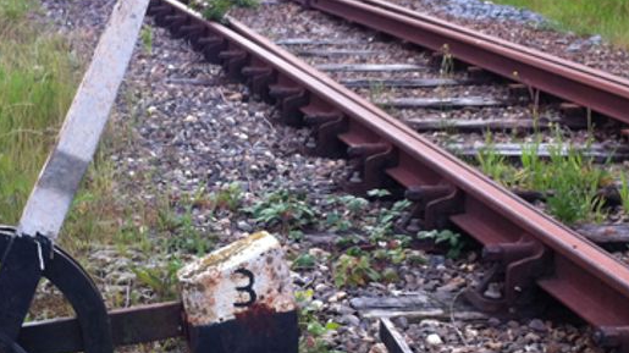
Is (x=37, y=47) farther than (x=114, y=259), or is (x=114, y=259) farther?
(x=37, y=47)

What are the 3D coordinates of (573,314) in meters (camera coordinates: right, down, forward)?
(0.78, 0.42, 3.33)

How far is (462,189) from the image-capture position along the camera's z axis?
4.11 metres

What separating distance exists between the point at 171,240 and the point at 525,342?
1320mm

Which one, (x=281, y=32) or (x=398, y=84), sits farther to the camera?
(x=281, y=32)

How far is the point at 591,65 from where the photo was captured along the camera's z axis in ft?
25.3

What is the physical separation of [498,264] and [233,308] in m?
1.48

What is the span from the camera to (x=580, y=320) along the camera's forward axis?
10.8ft

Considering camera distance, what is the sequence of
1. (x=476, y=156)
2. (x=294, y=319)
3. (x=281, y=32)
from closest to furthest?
(x=294, y=319)
(x=476, y=156)
(x=281, y=32)

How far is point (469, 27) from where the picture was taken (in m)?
9.34

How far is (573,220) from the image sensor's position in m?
4.07

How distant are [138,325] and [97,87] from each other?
1.61 feet

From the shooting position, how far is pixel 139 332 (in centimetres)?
224

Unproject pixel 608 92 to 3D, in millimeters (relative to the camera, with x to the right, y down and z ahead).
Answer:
(1530, -437, 5784)

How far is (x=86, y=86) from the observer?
212cm

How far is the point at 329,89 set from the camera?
5.90 meters

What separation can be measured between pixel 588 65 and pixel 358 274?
4459mm

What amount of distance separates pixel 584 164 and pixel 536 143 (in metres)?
0.22

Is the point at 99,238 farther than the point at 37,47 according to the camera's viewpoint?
No

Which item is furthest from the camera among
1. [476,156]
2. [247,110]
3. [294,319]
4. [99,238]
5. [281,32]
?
[281,32]

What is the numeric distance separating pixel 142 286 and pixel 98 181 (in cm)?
104

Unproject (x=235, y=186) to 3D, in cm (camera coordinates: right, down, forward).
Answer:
(-32, 4, 448)

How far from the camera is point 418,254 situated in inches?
152
